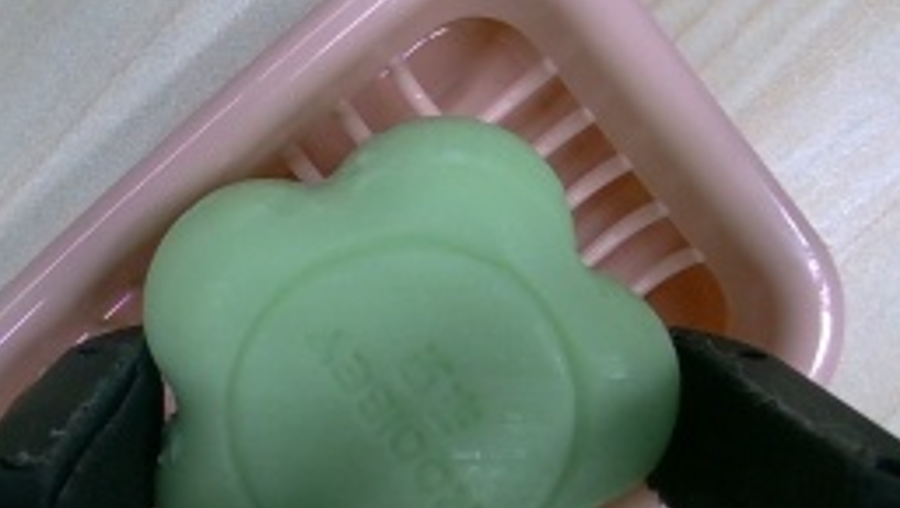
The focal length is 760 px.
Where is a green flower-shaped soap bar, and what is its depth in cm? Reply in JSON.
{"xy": [421, 376], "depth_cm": 7.4}
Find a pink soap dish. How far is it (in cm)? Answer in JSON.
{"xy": [705, 243], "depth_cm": 10.9}
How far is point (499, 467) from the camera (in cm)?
7.5
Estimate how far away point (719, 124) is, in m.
0.099
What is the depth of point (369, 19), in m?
0.099
